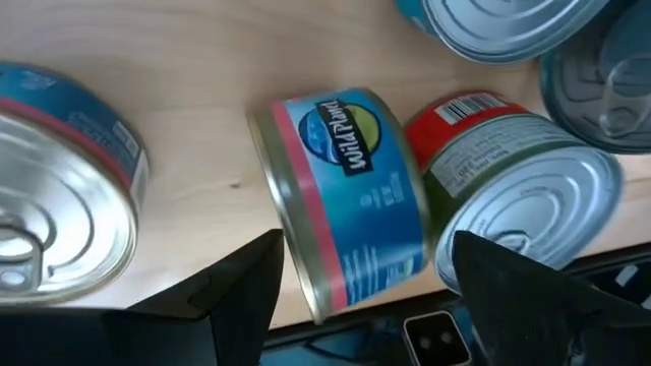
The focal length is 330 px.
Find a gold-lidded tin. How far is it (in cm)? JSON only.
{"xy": [344, 178], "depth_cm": 9.7}
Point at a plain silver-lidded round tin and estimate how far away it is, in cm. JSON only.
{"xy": [498, 32], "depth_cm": 12.2}
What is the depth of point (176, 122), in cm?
14.7
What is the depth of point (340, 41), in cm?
14.1
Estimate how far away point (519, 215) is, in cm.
14.1
